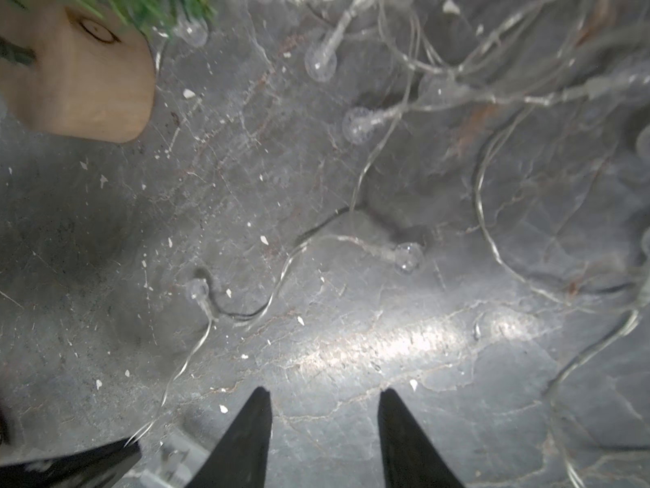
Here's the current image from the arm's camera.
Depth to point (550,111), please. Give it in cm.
12.1 cm
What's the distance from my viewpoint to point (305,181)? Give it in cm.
16.7 cm
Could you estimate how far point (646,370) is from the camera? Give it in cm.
12.5 cm
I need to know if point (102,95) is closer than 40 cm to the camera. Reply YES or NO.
YES
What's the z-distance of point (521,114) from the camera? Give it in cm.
12.5 cm
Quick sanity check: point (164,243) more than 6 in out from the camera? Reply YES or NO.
YES
